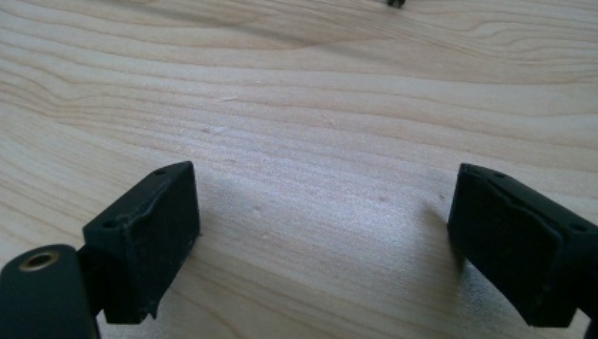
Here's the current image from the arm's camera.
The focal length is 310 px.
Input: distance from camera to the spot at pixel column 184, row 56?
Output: 133 mm
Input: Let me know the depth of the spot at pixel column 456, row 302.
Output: 90 mm
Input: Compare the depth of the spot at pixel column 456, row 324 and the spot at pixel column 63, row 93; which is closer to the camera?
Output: The spot at pixel column 456, row 324
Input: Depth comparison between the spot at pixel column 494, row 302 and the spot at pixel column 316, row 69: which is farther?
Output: The spot at pixel column 316, row 69
